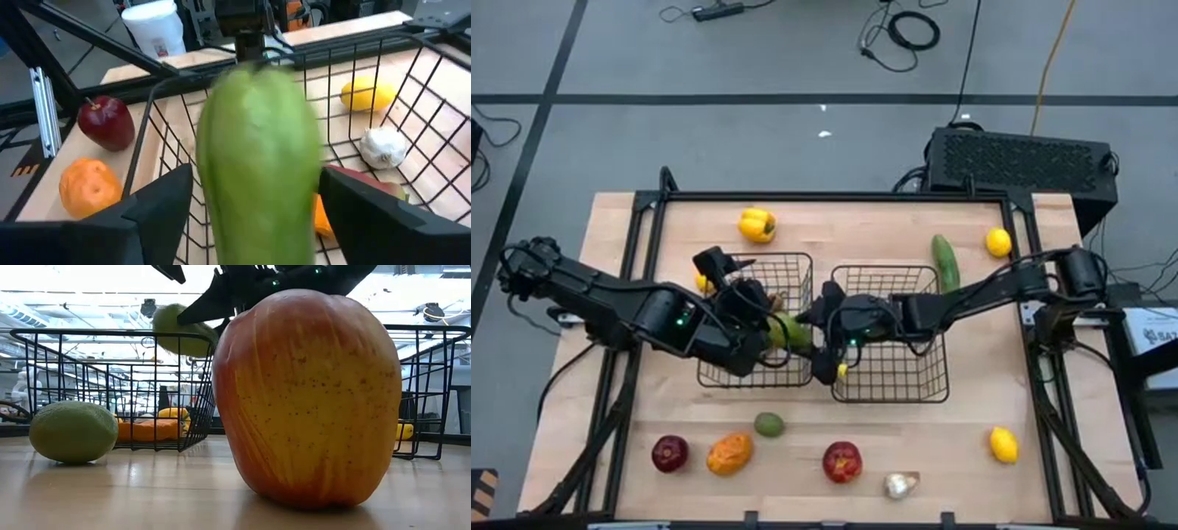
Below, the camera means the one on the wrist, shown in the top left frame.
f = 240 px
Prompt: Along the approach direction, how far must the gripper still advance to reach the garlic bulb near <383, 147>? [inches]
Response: 5.5 in in the pointing direction.

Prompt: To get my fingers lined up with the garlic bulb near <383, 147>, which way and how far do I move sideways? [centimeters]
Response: 14.6 cm to the right, roughly.

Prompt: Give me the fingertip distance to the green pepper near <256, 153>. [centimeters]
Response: The fingertips are 2.4 cm from the green pepper near <256, 153>.

